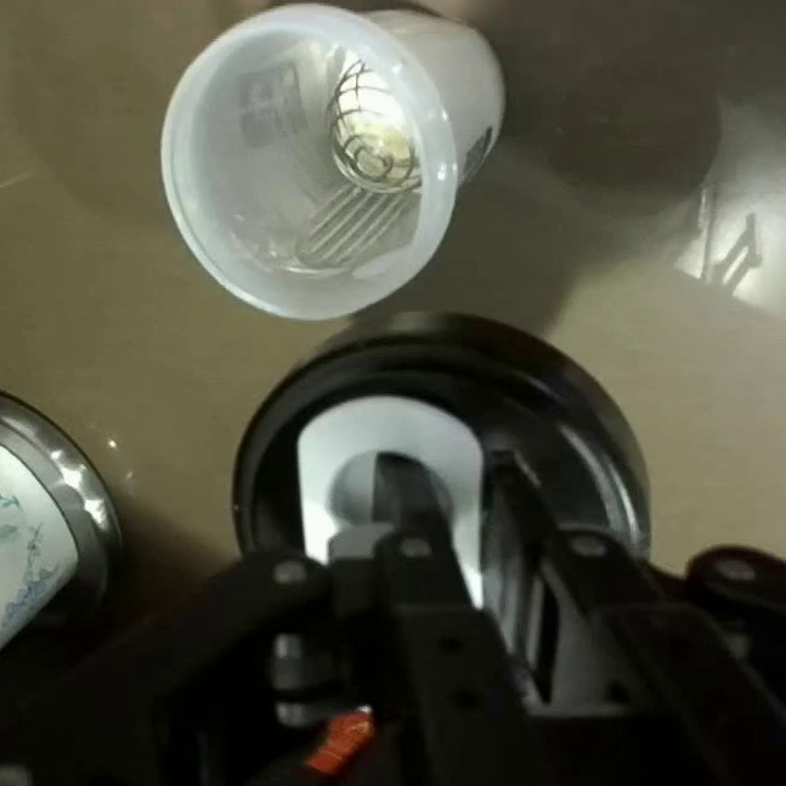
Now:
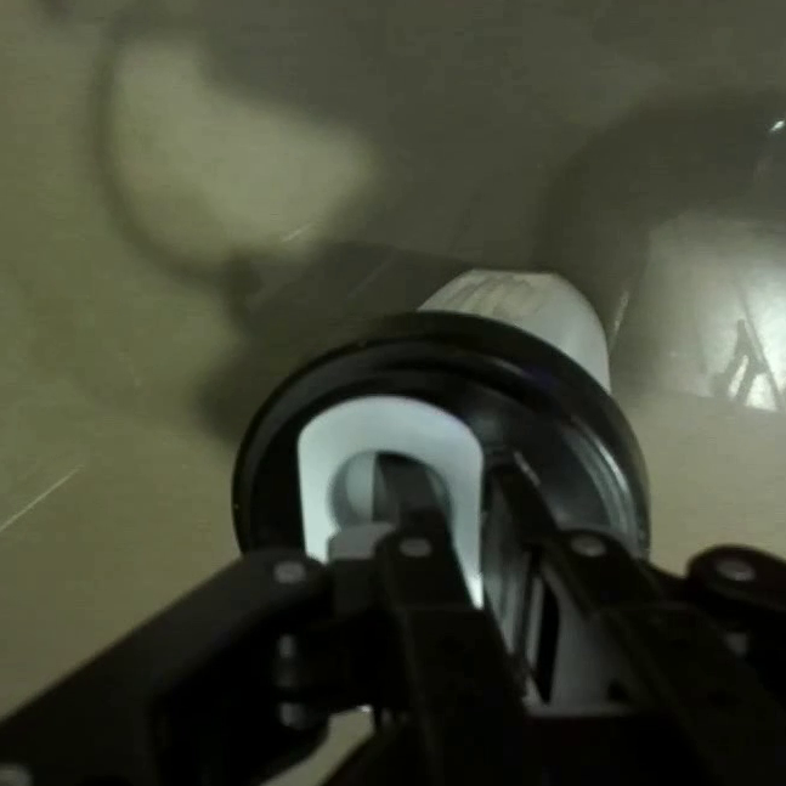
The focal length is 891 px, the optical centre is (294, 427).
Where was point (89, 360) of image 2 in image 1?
[50, 30]
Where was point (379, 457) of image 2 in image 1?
moved
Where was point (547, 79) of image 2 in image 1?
out of view
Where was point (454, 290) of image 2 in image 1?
[378, 17]
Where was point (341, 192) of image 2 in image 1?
out of view
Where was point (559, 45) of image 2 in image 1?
out of view
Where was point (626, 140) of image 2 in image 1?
out of view
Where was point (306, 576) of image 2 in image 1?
on the gripper
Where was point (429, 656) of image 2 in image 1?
on the gripper
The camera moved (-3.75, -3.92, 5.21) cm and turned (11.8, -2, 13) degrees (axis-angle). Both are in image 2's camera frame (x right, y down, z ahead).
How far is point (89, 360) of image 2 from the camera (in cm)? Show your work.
In image 1: (50, 30)
Lens distortion: small
Corrected for the turn = (50, 30) rotated by (-11.8, 2, -13) degrees = (39, 291)
Parallax in y = 291 - 360 = -69 px
Pixels from centre = 291 - 427 = -136 px
Depth = (focal length * move down - pixels from centre * move ahead) / parallax = (891 * (-3.92) - (-136) * 5.21) / (-69) = (-3492.72 - (-708.56)) / (-69) = -2784.16 / (-69) = 40.4 cm
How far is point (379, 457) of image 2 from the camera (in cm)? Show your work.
In image 1: it moved, so can't triangulate
Estimated depth: about 17.0 cm
